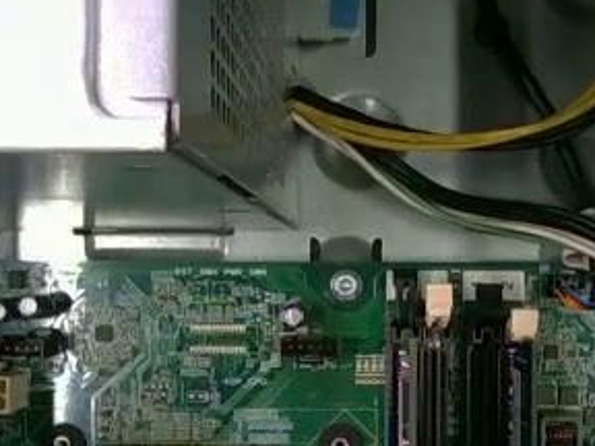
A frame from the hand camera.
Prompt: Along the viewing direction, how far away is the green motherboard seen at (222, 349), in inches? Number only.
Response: 8.7

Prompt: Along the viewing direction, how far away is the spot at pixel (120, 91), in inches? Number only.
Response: 3.2

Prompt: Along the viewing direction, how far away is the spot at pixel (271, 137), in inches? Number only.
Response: 6.6

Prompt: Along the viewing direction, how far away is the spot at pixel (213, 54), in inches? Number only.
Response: 4.1

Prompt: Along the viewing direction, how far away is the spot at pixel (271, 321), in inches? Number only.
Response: 8.7

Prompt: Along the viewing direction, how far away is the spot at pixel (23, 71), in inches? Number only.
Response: 3.2

